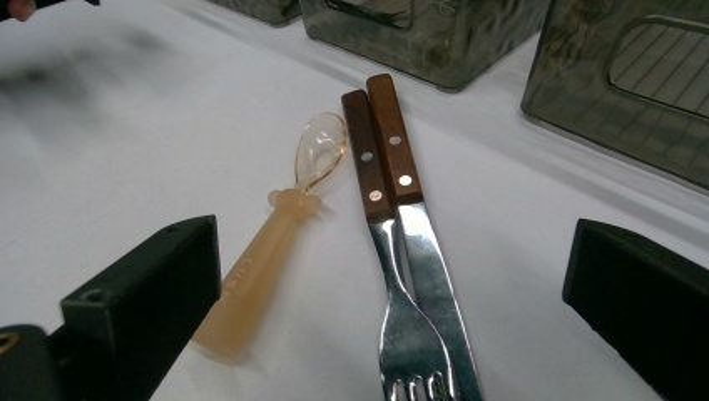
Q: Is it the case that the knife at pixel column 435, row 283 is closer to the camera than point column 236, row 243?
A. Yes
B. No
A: A
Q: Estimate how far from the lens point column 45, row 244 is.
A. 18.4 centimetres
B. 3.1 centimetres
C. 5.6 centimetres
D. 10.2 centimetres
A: A
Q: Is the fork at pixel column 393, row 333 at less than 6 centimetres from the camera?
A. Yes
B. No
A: B
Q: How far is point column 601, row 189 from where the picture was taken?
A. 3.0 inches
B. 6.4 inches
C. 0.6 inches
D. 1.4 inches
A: B
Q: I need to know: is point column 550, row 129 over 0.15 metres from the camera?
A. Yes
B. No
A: A
